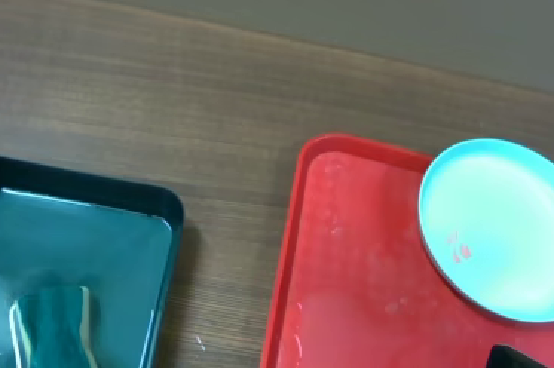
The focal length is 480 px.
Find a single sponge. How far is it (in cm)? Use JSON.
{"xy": [57, 358], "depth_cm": 33.6}
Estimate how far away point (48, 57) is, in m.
0.510
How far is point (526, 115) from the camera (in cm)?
57.1
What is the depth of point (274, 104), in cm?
52.2
